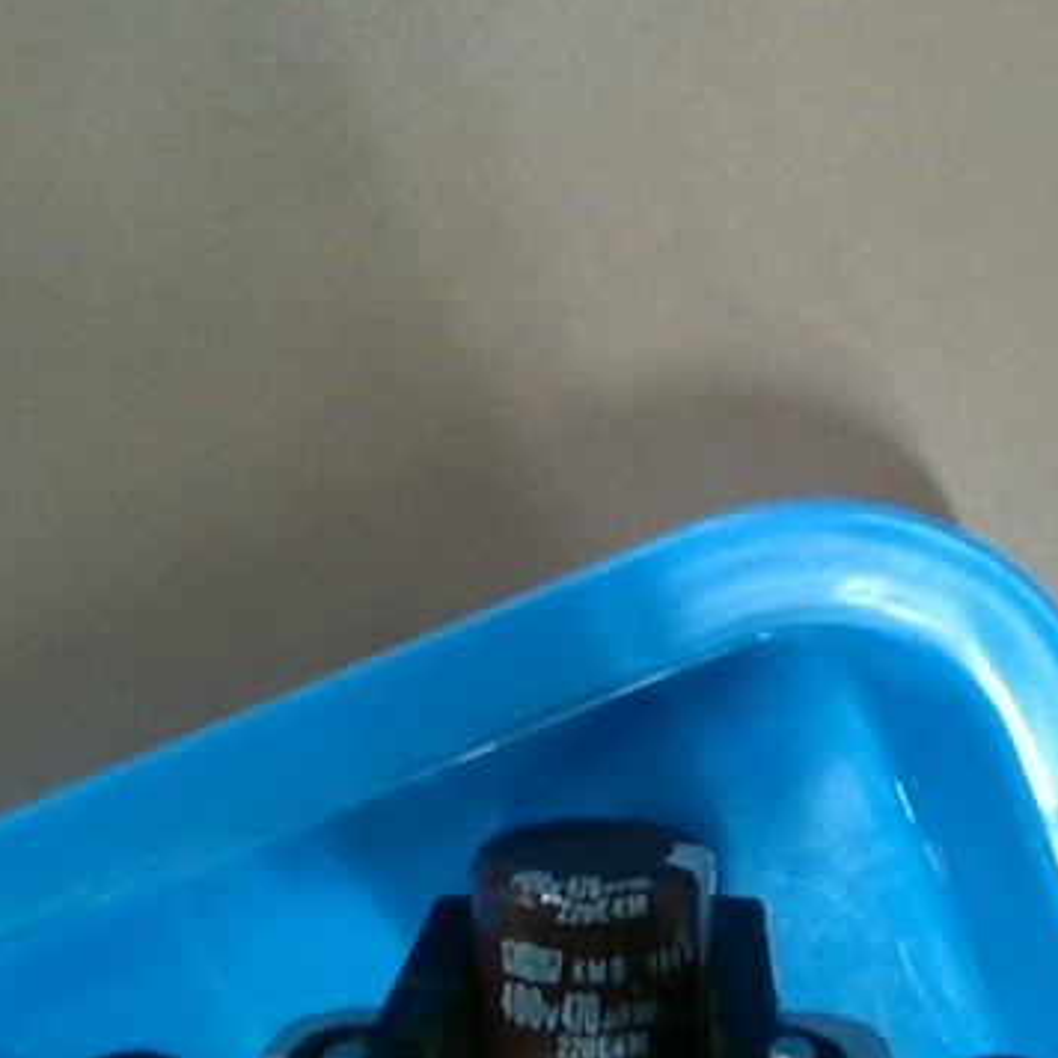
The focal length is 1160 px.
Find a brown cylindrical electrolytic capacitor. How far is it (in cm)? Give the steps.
Position in the image: (586, 904)
Endpoints: (482, 1044), (702, 1044)
Apparent size = 702 - 482 = 220 px
Physical size ≈ 2.6 cm
Depth = focal length · physical size / apparent size = 1160 · 2.6 / 220 = 13.7 cm
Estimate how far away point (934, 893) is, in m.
0.165
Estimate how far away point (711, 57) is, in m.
0.141
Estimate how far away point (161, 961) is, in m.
0.163
